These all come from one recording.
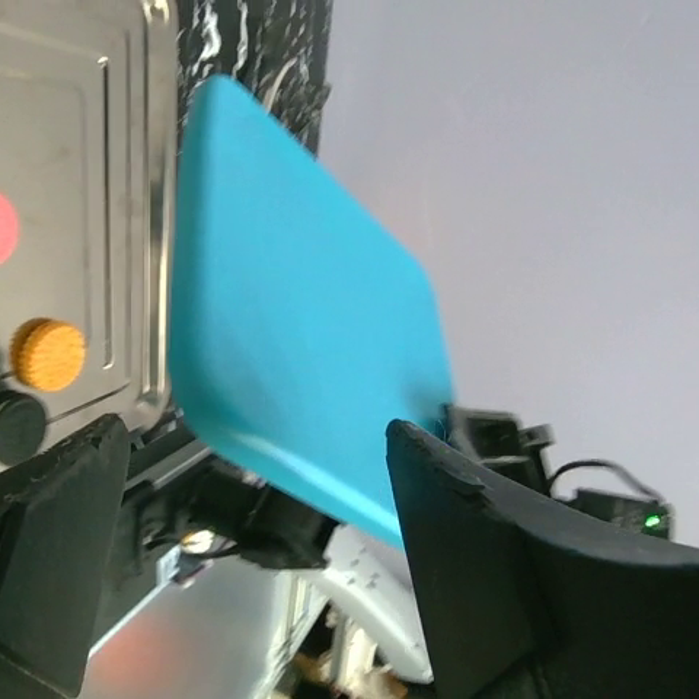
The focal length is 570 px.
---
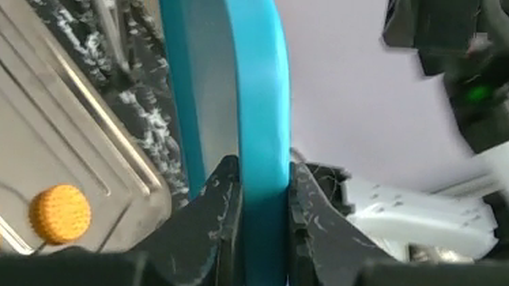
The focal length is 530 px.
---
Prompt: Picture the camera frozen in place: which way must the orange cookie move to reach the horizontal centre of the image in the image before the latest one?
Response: right

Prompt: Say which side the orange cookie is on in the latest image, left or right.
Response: left

